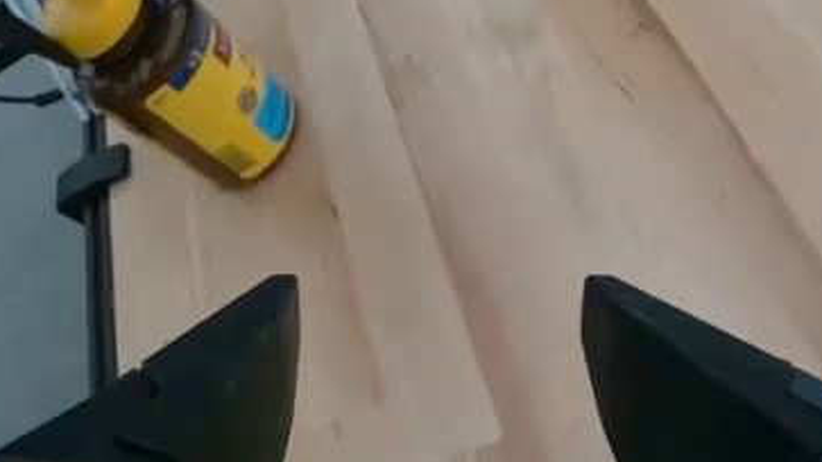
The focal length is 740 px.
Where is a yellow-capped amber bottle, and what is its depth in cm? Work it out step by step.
Pixel: (191, 91)
Edge pixels: (122, 120), (216, 24)
Span in the image = √((216 - 122)² + (120 - 24)²) = 134 px
Physical span ≈ 6.6 cm
Distance = focal length · physical span / span in the image = 740 · 6.6 / 134 = 36.4 cm
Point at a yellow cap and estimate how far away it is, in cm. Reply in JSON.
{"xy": [96, 1], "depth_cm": 33.4}
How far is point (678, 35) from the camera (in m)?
0.343
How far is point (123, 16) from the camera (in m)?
0.338
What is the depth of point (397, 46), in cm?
41.9
